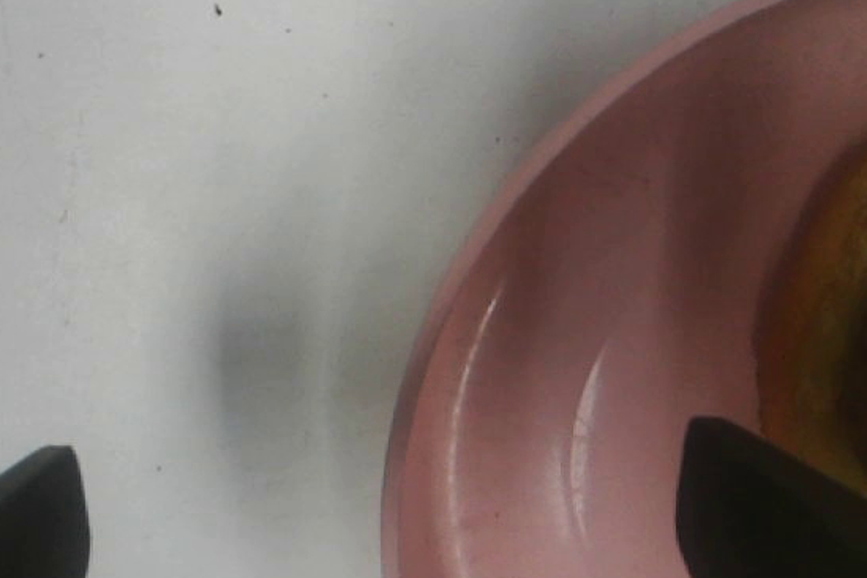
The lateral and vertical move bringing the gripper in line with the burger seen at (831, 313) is 10.2 cm right and 0.4 cm up.
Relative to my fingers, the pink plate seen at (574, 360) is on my right.
